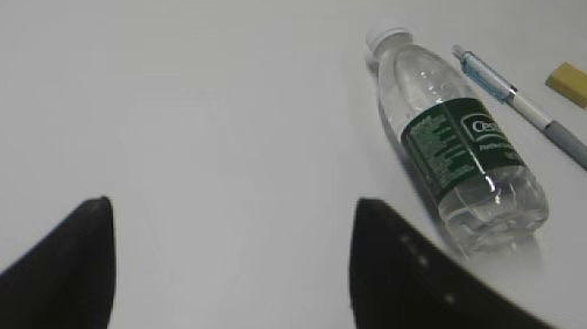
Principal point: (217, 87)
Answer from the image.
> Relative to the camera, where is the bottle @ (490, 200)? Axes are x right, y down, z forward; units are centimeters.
(15.8, 6.6, 33.4)
